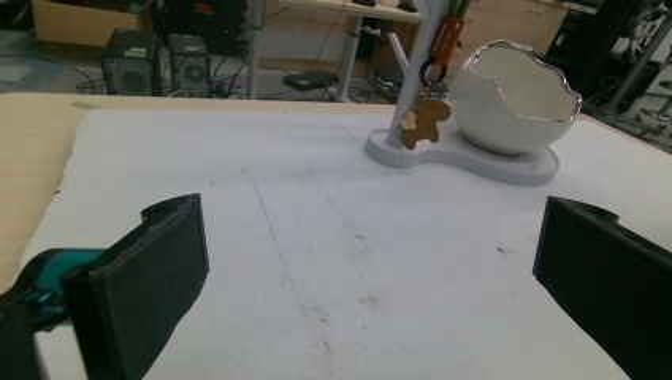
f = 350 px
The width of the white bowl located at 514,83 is 126 millimeters.
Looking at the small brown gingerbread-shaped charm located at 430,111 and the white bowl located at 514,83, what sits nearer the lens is the small brown gingerbread-shaped charm.
